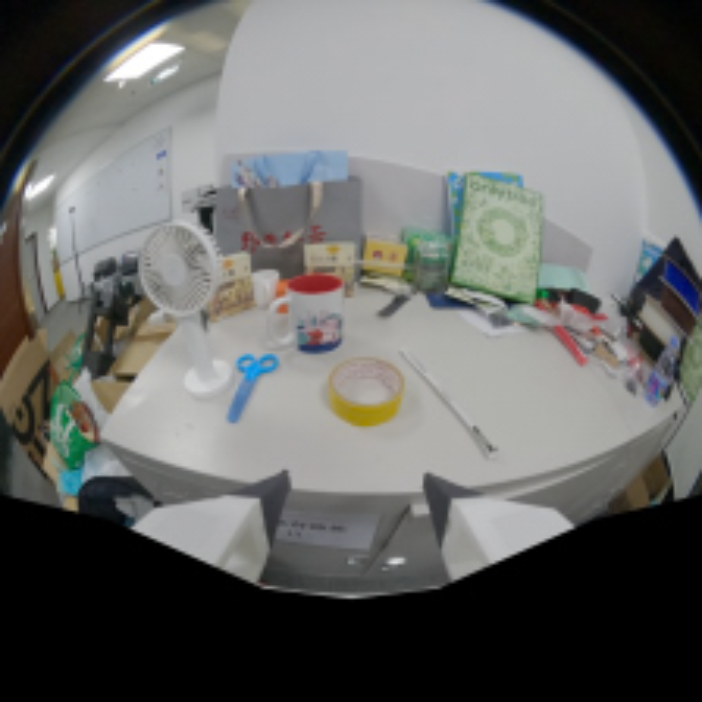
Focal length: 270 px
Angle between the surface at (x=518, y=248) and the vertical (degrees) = 24
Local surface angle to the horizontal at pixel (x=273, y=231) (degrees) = 85
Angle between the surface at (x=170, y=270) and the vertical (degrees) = 4
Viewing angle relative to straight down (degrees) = 55
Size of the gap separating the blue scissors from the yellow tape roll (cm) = 9
